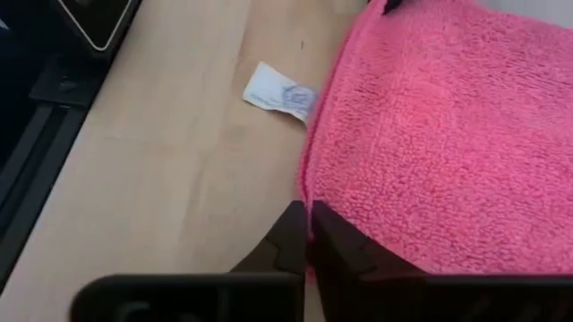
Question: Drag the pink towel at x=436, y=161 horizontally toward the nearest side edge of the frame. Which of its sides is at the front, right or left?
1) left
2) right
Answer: 2) right

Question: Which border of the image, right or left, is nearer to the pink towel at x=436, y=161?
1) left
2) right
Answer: 2) right

